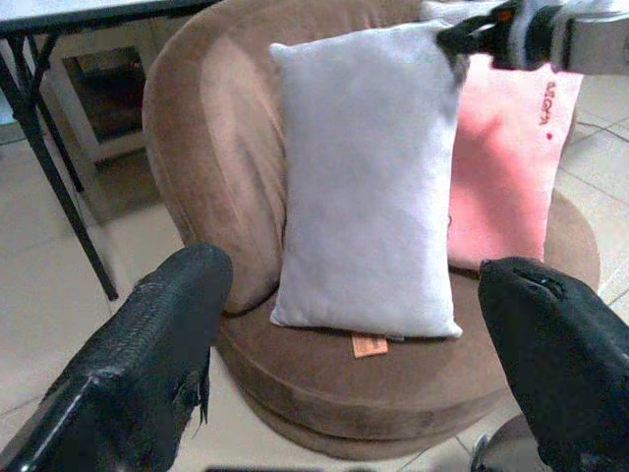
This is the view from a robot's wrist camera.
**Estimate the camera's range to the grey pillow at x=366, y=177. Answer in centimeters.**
52.2 cm.

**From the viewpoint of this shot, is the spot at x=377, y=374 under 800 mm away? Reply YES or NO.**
YES.

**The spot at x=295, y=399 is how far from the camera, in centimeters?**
60.0 cm.

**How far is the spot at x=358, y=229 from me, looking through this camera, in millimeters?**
540 mm.

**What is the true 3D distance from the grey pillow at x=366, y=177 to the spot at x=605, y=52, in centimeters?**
27.3 cm.

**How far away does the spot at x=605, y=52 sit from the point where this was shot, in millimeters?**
330 mm.

